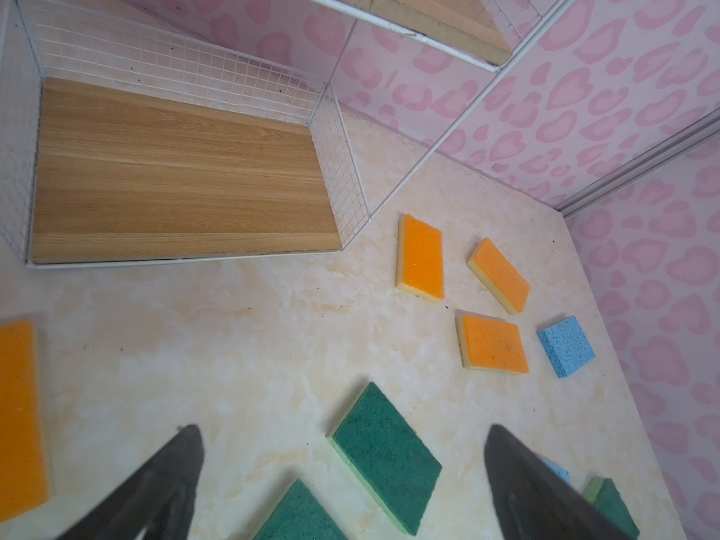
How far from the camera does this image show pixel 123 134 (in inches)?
11.65

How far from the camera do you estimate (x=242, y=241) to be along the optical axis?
1.045 ft

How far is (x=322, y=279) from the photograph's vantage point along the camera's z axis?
1.206 ft

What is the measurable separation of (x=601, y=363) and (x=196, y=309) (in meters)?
0.725

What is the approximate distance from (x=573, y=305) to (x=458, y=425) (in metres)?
0.431

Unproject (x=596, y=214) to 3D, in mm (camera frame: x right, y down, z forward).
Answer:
(590, -131, 800)

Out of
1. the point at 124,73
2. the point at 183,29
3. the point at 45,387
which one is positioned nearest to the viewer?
the point at 45,387

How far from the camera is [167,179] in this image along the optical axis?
30.1 centimetres

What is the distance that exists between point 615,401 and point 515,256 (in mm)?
304

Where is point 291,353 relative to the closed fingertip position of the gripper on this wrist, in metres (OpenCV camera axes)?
(-0.066, 0.031, 0.219)

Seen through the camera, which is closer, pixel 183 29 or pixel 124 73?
pixel 124 73

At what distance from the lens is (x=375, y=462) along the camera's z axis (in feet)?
0.966

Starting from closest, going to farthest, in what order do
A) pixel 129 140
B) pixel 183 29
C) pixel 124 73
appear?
pixel 129 140, pixel 124 73, pixel 183 29

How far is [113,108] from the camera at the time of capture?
301 mm

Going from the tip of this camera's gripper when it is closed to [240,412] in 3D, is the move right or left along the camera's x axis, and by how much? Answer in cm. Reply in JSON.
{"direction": "left", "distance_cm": 10.3}

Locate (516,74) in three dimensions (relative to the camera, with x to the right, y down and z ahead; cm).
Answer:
(26.8, -31.6, 54.0)

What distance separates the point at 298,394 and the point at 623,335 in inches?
30.04

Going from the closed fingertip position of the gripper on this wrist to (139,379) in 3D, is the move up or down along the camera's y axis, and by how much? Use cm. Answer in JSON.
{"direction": "down", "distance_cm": 3.4}

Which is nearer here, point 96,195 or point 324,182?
point 96,195

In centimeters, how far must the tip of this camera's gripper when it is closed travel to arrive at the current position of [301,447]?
22.4

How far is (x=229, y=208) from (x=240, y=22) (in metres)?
0.306

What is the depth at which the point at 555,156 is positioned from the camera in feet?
2.310

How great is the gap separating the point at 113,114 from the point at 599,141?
858 millimetres

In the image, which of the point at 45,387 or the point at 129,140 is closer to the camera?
the point at 45,387

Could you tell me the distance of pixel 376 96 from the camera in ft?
1.813

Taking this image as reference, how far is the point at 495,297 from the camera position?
1.735 ft

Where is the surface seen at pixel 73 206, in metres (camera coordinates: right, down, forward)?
(-0.254, -0.052, 0.249)
